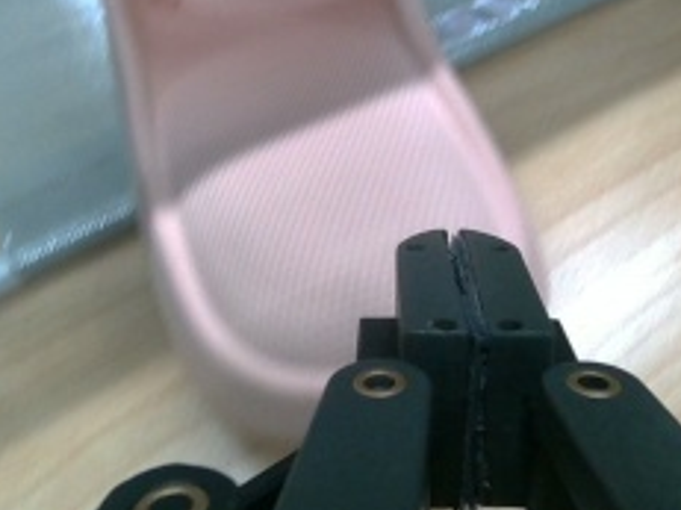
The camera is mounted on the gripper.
What's the range from the camera to point column 476, row 39? A rough figure will do.
Approximately 23 centimetres
How far is point column 7, row 313 from me, looking through this camera? A rough figure will do.
Approximately 19 centimetres
Camera distance of point column 538, row 343? A rough figure will do.
Approximately 8 centimetres
Calculate the distance from point column 7, row 313 to point column 428, row 390. A rough figure will do.
Approximately 16 centimetres
Is point column 502, row 296 nearer to the camera than point column 157, row 331, or the other way round?
Point column 502, row 296
Can you tell how much farther the camera is from point column 425, row 57 than from point column 428, row 390? A rough figure will do.
Approximately 13 centimetres
How long would a straight line from point column 538, row 343 to point column 157, row 331 be? A rough figure will do.
Approximately 13 centimetres
